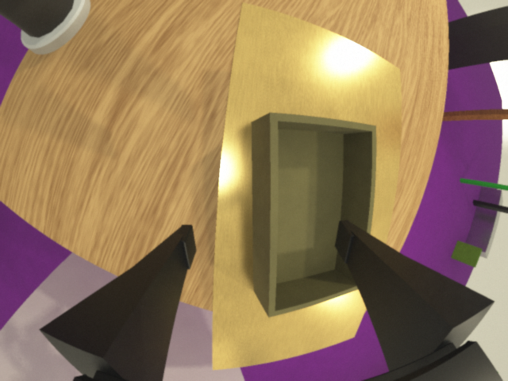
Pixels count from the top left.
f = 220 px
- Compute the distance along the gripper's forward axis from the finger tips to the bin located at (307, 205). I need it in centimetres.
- Around 10 cm.
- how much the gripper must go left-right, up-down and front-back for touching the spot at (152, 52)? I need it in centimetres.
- Left: 11 cm / up: 14 cm / forward: 9 cm.
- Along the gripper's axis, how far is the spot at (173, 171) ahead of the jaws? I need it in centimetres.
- Around 7 cm.
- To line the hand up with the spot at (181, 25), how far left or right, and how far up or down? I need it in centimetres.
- Left: 8 cm / up: 18 cm.
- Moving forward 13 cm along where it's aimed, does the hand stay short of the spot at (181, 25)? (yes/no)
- No.
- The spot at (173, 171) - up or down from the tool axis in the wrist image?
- Up.
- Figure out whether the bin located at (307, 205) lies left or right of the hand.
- Right.
